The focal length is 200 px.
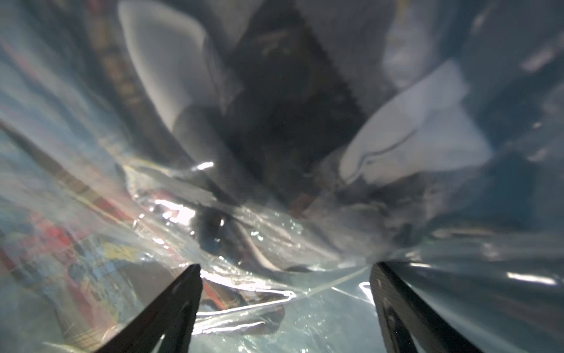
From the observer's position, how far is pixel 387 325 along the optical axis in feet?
0.274

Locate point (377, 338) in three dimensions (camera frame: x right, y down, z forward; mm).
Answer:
(55, 85, 110)

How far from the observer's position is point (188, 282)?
86 mm

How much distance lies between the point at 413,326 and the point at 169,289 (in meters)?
0.090

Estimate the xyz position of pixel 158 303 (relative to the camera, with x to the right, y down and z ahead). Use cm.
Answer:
(-4.4, 4.3, 7.2)

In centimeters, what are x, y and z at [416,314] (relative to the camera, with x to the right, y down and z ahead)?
(4.6, 4.4, 6.6)

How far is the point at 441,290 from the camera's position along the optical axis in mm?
78

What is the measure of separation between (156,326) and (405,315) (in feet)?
0.284

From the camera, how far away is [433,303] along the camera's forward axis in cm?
8.3

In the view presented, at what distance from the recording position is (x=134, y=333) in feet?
0.199

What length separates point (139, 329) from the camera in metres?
0.062

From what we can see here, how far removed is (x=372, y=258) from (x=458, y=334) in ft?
0.108

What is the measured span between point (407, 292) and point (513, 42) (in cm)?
7.5

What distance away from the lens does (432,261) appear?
2.94 inches

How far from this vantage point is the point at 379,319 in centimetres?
9.0

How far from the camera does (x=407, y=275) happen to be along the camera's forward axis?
0.272ft
